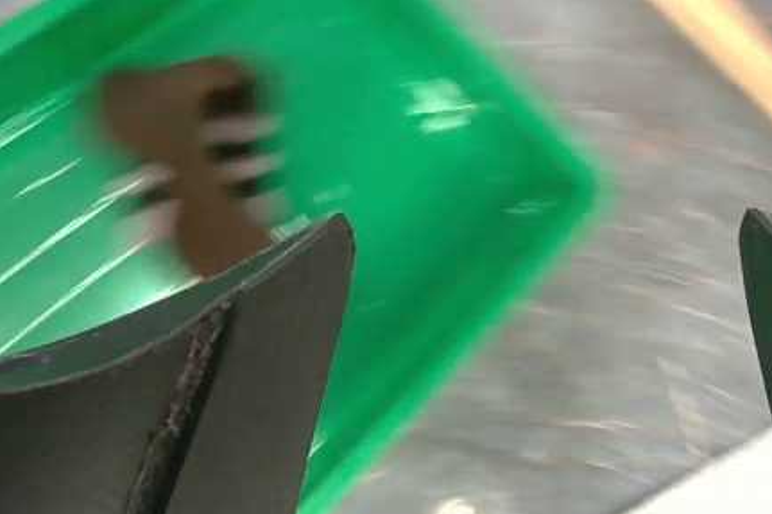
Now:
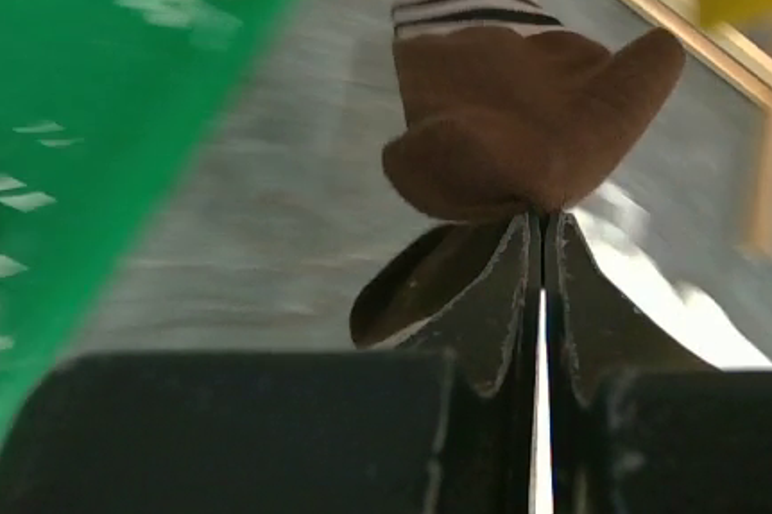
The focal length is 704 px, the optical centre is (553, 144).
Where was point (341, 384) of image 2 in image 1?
on the gripper
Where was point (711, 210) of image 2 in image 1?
out of view
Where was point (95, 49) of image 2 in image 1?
[444, 209]
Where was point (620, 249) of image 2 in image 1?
out of view
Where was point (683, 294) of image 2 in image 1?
out of view
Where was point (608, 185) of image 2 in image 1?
out of view
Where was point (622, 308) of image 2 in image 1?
on the gripper
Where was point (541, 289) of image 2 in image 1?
on the gripper
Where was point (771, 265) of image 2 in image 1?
out of view
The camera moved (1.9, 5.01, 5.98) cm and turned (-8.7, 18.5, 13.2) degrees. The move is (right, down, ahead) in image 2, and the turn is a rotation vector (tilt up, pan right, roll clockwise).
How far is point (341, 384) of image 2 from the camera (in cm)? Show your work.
Same point in image 1: it moves with the camera, so can't triangulate
Depth ≈ 3.3 cm
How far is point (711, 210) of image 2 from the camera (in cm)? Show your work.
Same point in image 1: out of view, so can't triangulate
Depth ≈ 53.5 cm
